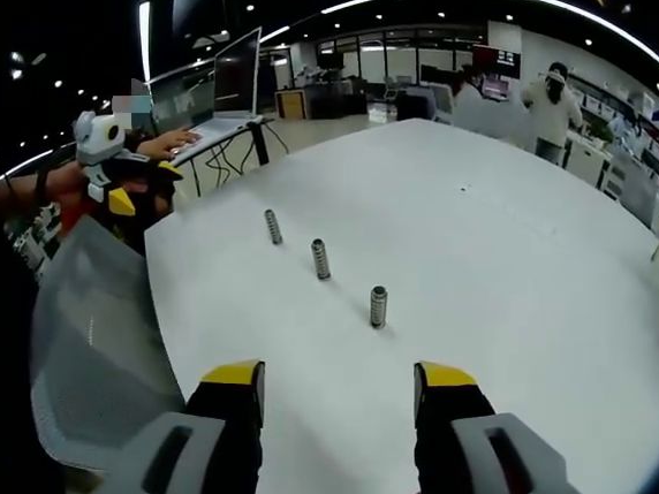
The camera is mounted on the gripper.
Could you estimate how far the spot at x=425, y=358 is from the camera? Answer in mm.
212 millimeters
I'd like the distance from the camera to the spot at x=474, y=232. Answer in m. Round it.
0.35 meters
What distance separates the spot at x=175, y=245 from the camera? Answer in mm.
417 millimeters
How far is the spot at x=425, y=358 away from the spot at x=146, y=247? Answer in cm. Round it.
56 centimeters
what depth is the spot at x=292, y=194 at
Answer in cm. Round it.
50 centimeters
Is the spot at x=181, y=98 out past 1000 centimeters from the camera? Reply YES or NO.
NO
